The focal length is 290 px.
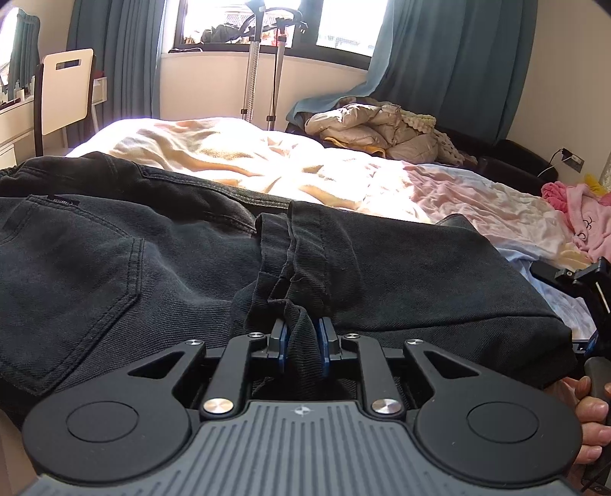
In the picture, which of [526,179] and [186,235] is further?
[526,179]

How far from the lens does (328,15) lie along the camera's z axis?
1292 mm

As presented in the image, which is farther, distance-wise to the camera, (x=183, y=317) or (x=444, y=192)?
(x=444, y=192)

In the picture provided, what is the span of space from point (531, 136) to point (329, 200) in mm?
1973

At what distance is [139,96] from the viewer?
4.167ft

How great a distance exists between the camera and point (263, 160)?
414 mm

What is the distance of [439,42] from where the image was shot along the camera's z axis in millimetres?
1214

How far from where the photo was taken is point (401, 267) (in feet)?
0.66

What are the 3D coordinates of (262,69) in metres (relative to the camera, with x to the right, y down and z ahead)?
(-0.217, -1.012, 1.316)

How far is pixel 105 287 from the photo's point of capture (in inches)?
5.50

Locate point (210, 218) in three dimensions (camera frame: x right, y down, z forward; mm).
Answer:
(-88, -35, 266)

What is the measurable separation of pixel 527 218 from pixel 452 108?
1.31m

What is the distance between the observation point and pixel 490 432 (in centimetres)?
4.3

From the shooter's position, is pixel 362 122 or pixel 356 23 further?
pixel 356 23

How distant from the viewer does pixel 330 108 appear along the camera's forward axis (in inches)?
51.94

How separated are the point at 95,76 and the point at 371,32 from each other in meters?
1.68

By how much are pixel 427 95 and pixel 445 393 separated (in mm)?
1848

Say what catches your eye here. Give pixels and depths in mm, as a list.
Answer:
- bed [382,179]: 491 mm
- jacket [374,129]: 1188 mm
- jeans [160,267]: 168 mm
